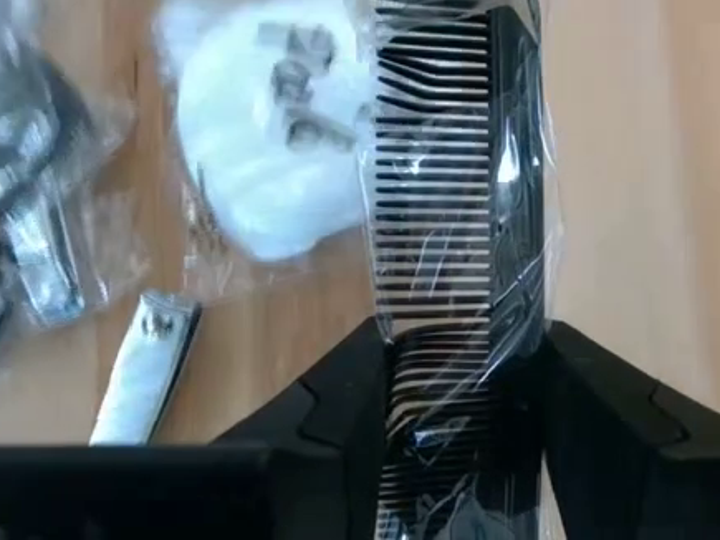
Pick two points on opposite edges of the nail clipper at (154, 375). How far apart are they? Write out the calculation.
Physical size ≈ 1.7 cm
Edge pixels: (114, 362), (177, 383)
Apparent size = sqrt((177 - 114)^2 + (383 - 362)^2) = 66 px
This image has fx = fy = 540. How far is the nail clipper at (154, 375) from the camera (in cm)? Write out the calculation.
Depth = focal length * physical size / apparent size = 540 * 1.7 / 66 = 13.9 cm
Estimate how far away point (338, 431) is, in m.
0.06
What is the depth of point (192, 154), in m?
0.14
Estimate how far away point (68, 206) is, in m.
0.15
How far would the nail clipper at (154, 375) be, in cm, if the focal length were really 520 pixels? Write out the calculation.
Depth = focal length * physical size / apparent size = 520 * 1.7 / 66 = 13.4 cm
